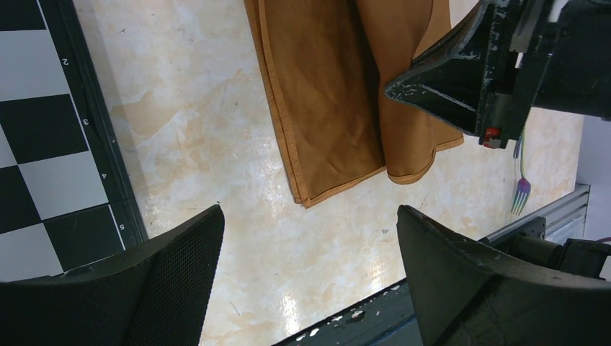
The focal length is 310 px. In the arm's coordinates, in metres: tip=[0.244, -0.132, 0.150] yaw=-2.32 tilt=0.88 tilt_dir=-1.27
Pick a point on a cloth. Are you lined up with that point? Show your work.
Cloth: pixel (351, 135)
Spot straight below the gripper: (228, 176)
Error right in the image ~ 0.129 m
Error up in the image ~ 0.035 m
Image right, in the arm's axes = (cos(yaw), sin(yaw)) = (cos(-2.32), sin(-2.32)) = (-0.681, -0.732)
Image up, in the arm's axes = (-sin(yaw), cos(yaw)) = (0.732, -0.681)
Move = error right * image right + error up * image up = 0.129 * (-0.681, -0.732) + 0.035 * (0.732, -0.681) = (-0.062, -0.118) m
New position = tip + move = (0.244, -0.132) + (-0.062, -0.118) = (0.182, -0.250) m
Distance to move = sqrt((-0.062)**2 + (-0.118)**2) = 0.133 m
Lined up (within 0.02 m)? 0.133 >= 0.02, so no
